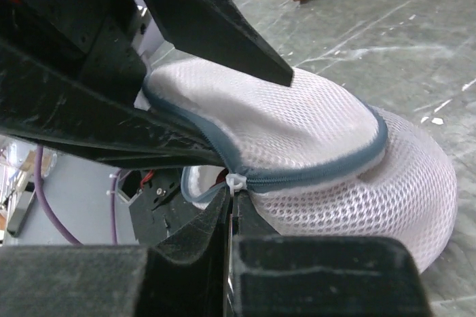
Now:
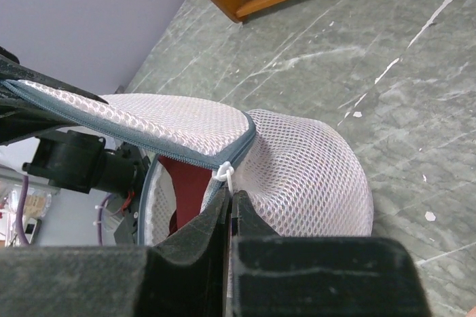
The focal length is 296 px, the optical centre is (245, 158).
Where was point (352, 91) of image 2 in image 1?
[432, 95]
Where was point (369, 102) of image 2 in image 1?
[454, 109]
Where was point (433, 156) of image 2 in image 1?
out of view
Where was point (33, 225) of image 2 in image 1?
[34, 183]
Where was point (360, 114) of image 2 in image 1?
[441, 121]
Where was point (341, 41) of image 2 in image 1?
[423, 38]
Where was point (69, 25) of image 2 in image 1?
out of view
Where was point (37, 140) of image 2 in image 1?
hidden
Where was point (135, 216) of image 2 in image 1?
[159, 192]
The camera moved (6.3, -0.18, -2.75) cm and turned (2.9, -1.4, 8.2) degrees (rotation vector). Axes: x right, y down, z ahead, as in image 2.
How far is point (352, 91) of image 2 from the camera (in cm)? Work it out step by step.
In image 1: (432, 95)
Lens distortion: small
Without the rotation = (432, 95) rotated by (-2.9, 1.4, -8.2) degrees = (430, 83)
Disparity in x = 430 - 352 = 78 px
Pixels from centre = 430 - 245 = 185 px
Depth = (focal length × move right - pixels from centre × move ahead) / disparity = (296 × 6.3 - 185 × (-2.75)) / 78 = (1864.8 - (-508.75)) / 78 = 2373.55 / 78 = 30.4 cm
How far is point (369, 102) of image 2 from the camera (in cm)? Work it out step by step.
In image 1: (454, 109)
Lens distortion: small
Without the rotation = (454, 109) rotated by (-2.9, 1.4, -8.2) degrees = (455, 94)
Disparity in x = 455 - 369 = 86 px
Pixels from centre = 455 - 245 = 210 px
Depth = (focal length × move right - pixels from centre × move ahead) / disparity = (296 × 6.3 - 210 × (-2.75)) / 86 = (1864.8 - (-577.5)) / 86 = 2442.3 / 86 = 28.4 cm
